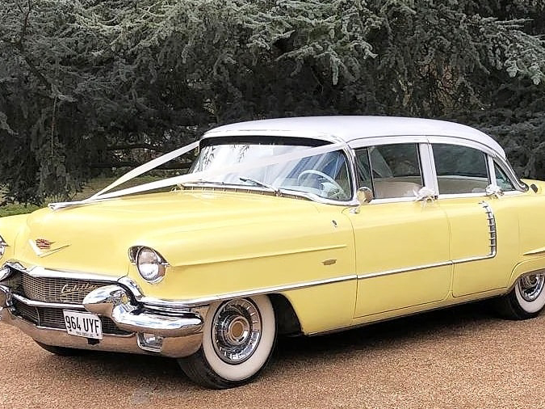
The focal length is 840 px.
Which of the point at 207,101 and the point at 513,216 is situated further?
the point at 207,101

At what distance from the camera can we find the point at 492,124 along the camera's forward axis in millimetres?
10939

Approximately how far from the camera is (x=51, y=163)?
1117cm

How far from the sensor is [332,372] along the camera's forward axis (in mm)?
5512

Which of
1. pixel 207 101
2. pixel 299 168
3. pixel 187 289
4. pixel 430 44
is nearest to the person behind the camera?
pixel 187 289

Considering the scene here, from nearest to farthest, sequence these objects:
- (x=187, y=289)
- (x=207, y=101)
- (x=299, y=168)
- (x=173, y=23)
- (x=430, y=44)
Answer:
(x=187, y=289) → (x=299, y=168) → (x=173, y=23) → (x=430, y=44) → (x=207, y=101)

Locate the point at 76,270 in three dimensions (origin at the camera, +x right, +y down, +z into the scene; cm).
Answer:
(-118, 40, 508)

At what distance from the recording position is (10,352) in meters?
6.28

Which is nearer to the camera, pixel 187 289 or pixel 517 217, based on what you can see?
pixel 187 289

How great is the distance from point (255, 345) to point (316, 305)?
0.48 meters

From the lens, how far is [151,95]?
11553mm

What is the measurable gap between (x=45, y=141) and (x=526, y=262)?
22.4ft

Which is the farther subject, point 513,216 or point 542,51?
point 542,51

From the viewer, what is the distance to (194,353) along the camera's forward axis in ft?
16.4

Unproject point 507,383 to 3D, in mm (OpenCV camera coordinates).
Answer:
(1475, 1124, 5191)

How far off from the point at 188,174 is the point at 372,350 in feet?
6.46

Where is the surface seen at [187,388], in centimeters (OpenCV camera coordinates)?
(-52, 113, 518)

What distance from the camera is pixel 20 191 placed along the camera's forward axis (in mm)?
12392

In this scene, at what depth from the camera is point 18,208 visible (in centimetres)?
2017

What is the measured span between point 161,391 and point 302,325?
3.18 feet

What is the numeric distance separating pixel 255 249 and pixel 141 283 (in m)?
0.73

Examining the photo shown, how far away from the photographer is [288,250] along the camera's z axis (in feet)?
17.3

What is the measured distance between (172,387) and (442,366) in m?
1.81
